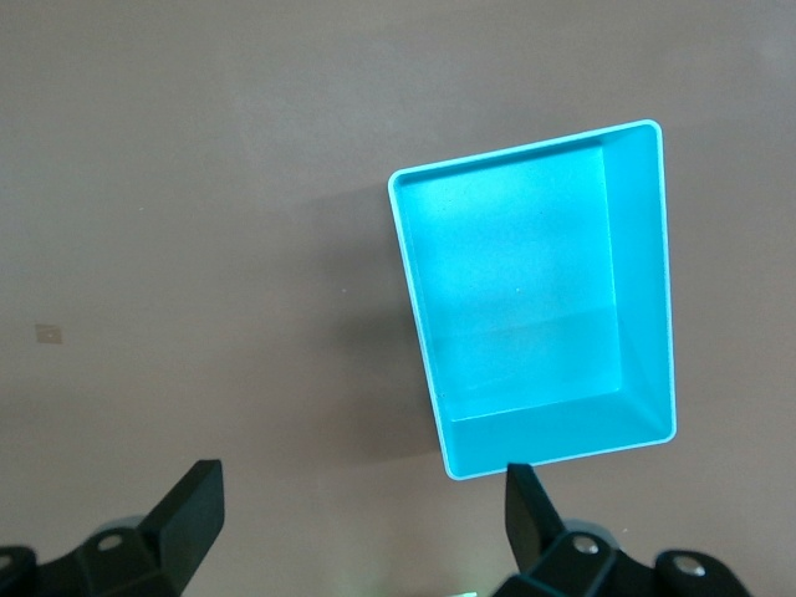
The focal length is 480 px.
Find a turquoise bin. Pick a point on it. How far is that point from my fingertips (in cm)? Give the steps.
Where the fingertips would meet: at (369, 475), depth ≈ 16.4 cm
Turquoise bin: at (535, 254), depth ≈ 53.8 cm
Forward = object depth - fingertip depth = 53.8 - 16.4 = 37.4 cm
Right of the fingertips ≈ 16.1 cm
Down from the fingertips ≈ -11.1 cm
Total distance = √(forward² + right² + down²) = √(37.4² + 16.1² + (-11.1)²) = 42.2 cm
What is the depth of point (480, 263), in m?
0.541
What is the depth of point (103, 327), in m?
0.559
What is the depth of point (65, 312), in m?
0.554
